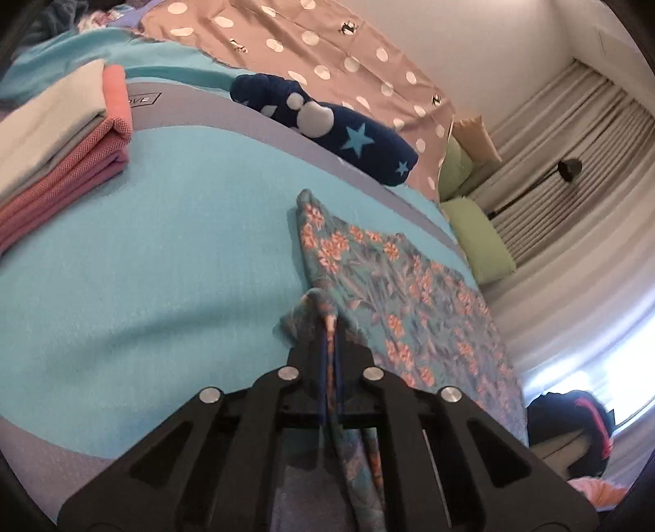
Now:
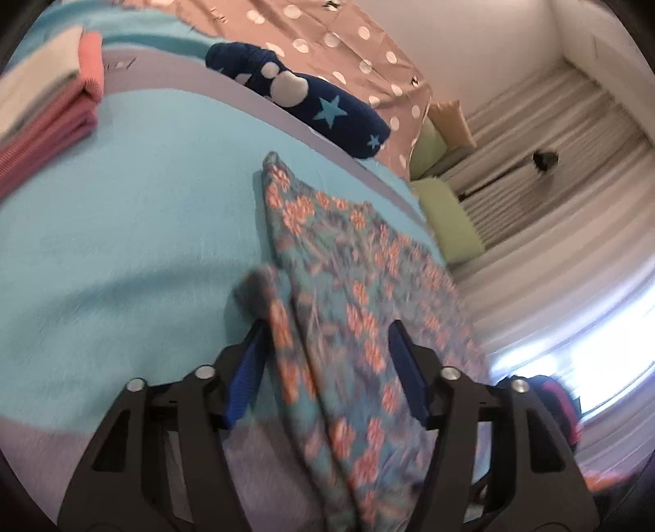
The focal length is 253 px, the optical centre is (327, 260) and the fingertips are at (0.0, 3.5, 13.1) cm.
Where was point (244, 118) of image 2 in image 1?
[273, 154]
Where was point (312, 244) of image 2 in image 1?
[349, 280]
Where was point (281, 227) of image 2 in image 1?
[318, 268]
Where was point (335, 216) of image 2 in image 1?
[369, 250]
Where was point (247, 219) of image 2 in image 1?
[284, 258]
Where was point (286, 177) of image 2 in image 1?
[320, 214]
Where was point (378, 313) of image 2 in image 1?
[414, 345]
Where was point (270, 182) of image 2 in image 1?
[305, 222]
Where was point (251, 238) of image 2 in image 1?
[290, 278]
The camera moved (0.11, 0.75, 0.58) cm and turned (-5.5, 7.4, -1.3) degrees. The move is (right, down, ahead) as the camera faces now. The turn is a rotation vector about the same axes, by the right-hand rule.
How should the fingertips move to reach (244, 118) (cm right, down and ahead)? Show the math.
Same point in image 1: (273, 154)
Lens distortion: too large to triangulate
Depth by eye ≈ 20.1 cm
Right of the camera ≈ -7.8 cm
Down from the camera ≈ -13.2 cm
Offset = (right, down, depth) - fingertips = (-7.8, -13.2, 20.1) - (0.0, 3.5, 13.1) = (-7.8, -16.7, 7.0) cm
If I closed now, would that point be between the fingertips? no
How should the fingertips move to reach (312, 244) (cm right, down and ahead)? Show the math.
Same point in image 1: (349, 280)
Lens distortion: small
With the camera's turn undone = (349, 280) rotated by (5.5, -7.4, 1.3) degrees = (316, 256)
Parallax in y = 256 - 244 = 12 px
Pixels from centre = 256 - 260 = -4 px
Depth = (focal length × move down - pixels from centre × move ahead) / parallax = (253 × 0.75 - (-4) × 0.58) / 12 = (189.75 - (-2.32)) / 12 = 192.07 / 12 = 16.0 cm
Right of the camera = (x - centre x) × depth / focal length = (312 - 327) × 16.0 / 253 = -0.9 cm
Down from the camera = (y - centre y) × depth / focal length = (244 - 260) × 16.0 / 253 = -1.0 cm
Offset = (right, down, depth) - fingertips = (-0.9, -1.0, 16.0) - (0.0, 3.5, 13.1) = (-0.9, -4.5, 2.9) cm
If I closed now, would that point be between the fingertips? no
